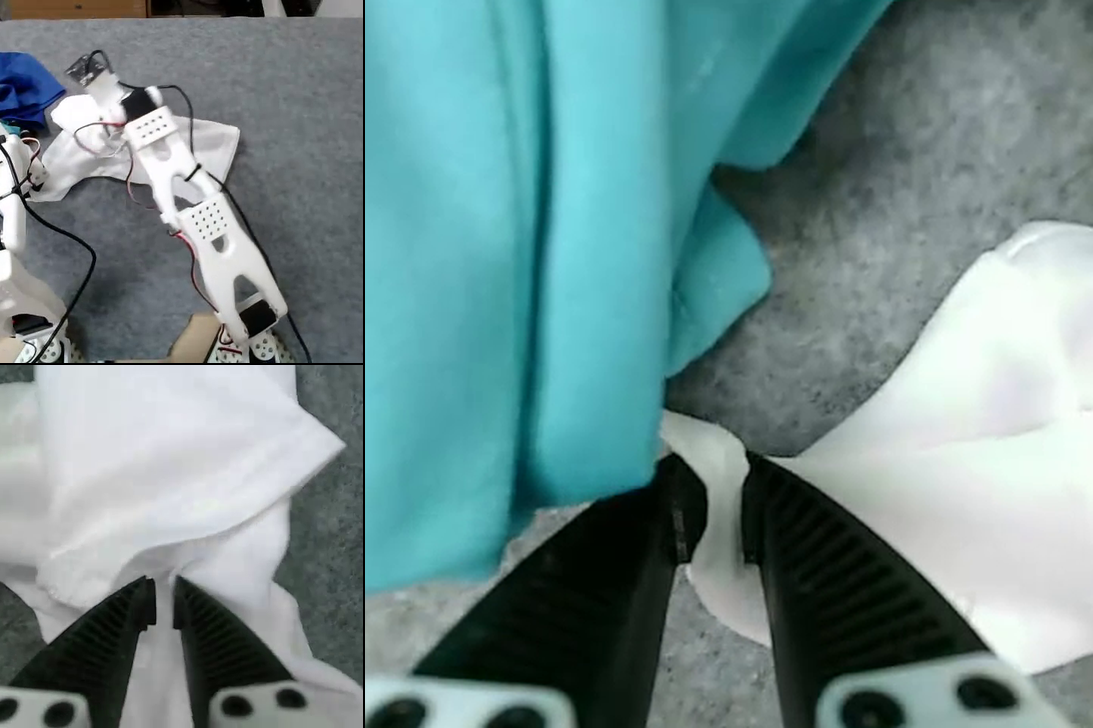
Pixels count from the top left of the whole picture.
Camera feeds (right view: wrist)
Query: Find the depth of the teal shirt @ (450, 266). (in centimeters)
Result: Around 8.5 centimeters.
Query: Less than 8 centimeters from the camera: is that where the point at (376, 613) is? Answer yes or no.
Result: no
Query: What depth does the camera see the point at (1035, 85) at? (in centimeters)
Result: Around 13.0 centimeters.
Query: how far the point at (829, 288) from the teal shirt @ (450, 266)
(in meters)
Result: Somewhere around 0.074 meters.
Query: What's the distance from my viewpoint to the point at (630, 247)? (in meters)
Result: About 0.089 meters.
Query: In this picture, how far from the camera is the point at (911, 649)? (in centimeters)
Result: I'd say 8.2 centimeters.
